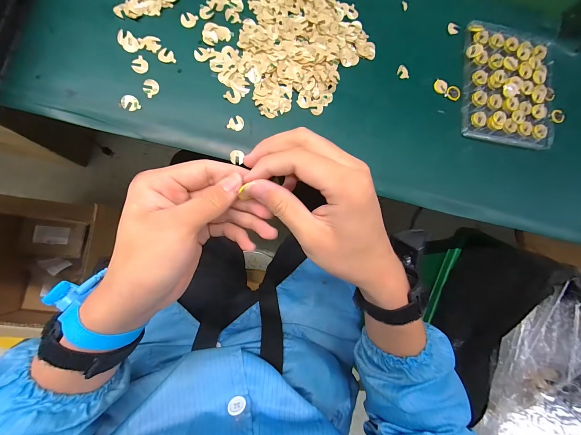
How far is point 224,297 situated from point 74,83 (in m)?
0.35

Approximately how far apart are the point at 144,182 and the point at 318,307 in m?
0.36

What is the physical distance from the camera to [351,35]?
0.34m

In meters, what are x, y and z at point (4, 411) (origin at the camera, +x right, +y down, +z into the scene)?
(-0.210, 0.143, 0.188)

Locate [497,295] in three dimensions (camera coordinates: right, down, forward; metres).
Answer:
(0.319, 0.120, 0.393)

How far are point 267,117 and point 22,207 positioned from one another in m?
0.58

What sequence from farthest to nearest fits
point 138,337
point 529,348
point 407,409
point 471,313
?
point 529,348 → point 471,313 → point 407,409 → point 138,337

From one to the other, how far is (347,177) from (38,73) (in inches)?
14.38

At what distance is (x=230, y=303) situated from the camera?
427 millimetres

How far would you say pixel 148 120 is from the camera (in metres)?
0.30

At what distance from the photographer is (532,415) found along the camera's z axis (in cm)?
50.5

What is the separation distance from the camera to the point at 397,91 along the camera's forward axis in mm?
354

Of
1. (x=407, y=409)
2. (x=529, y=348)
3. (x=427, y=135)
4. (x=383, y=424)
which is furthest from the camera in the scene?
(x=529, y=348)

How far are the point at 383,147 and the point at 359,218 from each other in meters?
0.21

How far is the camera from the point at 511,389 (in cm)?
50.5

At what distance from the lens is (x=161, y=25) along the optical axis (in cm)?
31.0

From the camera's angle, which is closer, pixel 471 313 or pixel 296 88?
pixel 296 88

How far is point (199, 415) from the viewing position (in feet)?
0.92

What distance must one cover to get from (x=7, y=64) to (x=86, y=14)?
0.10 meters

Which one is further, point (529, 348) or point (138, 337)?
point (529, 348)

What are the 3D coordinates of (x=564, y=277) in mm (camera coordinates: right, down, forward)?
(374, 82, 349)

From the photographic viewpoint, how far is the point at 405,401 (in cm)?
26.1
